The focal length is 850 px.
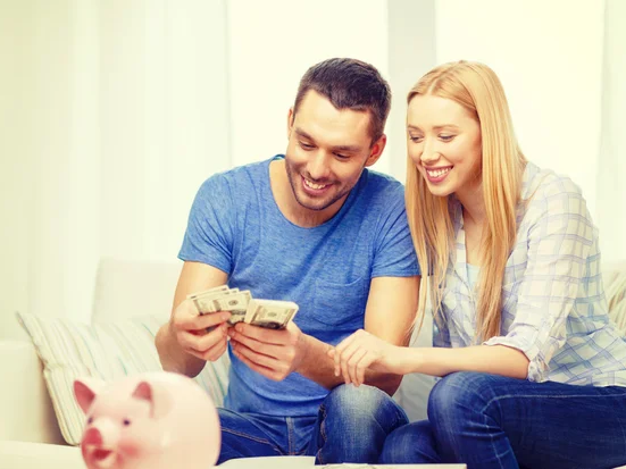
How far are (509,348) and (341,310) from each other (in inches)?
20.0

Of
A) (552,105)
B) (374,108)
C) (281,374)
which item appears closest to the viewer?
(281,374)

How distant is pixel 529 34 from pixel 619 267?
1.32 m

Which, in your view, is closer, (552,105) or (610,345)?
(610,345)

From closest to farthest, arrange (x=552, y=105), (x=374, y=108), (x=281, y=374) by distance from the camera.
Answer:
(x=281, y=374) < (x=374, y=108) < (x=552, y=105)

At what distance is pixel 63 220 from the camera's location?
12.6 ft

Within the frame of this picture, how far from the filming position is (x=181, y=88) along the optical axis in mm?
3664

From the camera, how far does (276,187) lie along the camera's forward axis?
2182mm

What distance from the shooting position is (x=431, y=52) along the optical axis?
11.4 ft

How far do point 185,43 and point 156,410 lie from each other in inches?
108

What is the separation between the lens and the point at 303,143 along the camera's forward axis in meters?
2.02

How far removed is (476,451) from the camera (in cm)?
157

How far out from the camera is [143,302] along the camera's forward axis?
8.15 ft

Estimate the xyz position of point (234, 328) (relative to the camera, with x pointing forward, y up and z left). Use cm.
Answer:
(172, -19, 16)

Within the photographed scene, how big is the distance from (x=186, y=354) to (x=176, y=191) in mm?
1762

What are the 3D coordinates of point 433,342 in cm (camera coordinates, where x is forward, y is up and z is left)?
(212, -27, -30)

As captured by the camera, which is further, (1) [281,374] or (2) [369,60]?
(2) [369,60]

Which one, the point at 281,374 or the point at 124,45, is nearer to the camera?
the point at 281,374

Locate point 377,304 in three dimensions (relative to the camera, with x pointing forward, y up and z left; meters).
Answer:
(2.01, -0.17, -0.15)

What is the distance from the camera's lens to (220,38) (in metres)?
3.62

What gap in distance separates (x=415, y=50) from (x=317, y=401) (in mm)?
1872

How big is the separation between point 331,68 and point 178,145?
1714mm

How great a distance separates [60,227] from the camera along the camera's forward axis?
12.6 feet
